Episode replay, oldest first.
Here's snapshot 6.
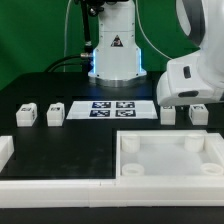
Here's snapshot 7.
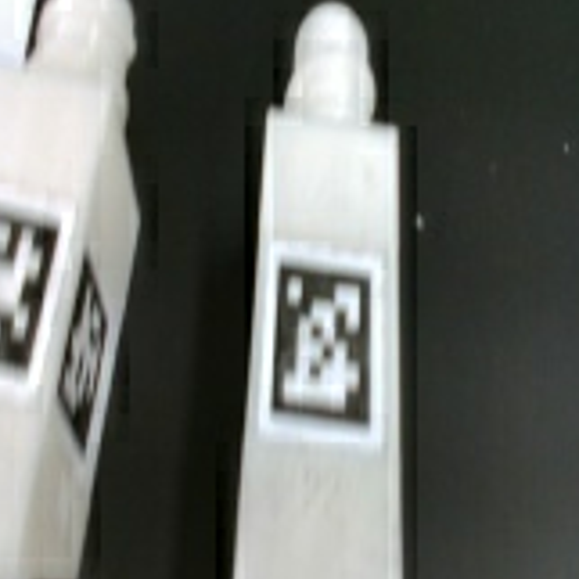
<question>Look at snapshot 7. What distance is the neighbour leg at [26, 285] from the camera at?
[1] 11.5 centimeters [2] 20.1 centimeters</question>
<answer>1</answer>
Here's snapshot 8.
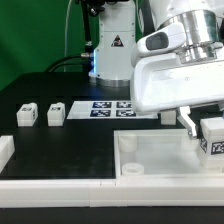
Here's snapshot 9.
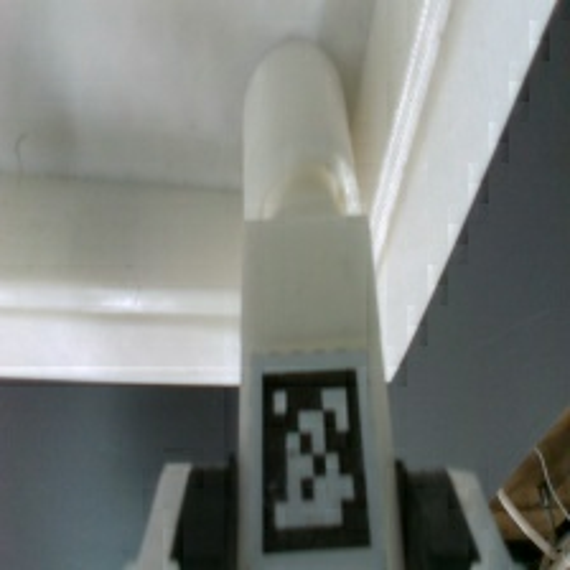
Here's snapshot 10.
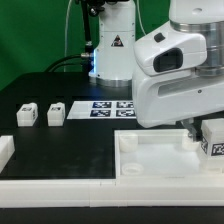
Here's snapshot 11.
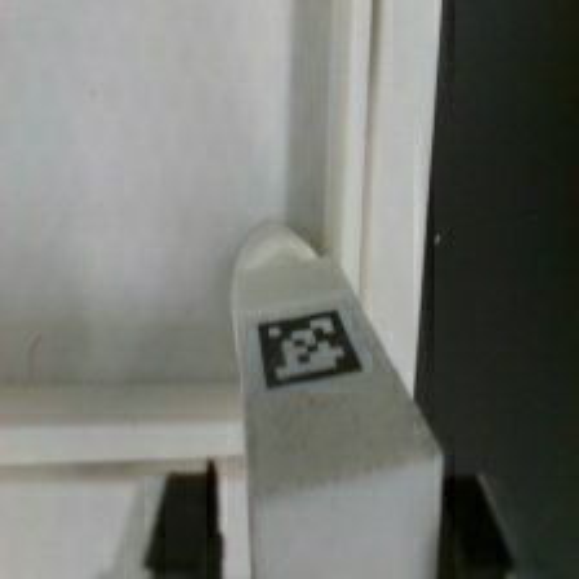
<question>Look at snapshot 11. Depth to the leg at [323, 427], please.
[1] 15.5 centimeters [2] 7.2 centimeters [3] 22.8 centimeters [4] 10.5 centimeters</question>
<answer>2</answer>
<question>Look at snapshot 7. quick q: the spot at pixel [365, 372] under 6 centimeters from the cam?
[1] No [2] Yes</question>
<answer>1</answer>
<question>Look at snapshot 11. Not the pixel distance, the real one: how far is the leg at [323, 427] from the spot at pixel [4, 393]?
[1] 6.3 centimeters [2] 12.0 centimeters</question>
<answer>2</answer>
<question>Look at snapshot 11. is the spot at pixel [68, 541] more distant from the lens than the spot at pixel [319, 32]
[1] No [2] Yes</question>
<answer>1</answer>
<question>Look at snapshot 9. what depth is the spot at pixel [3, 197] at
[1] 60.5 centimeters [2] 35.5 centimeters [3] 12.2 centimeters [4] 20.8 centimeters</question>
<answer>3</answer>
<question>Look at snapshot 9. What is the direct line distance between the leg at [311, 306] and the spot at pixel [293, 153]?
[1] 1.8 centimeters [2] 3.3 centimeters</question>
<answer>2</answer>
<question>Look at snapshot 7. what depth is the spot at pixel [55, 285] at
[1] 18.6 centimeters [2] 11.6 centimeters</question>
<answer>2</answer>
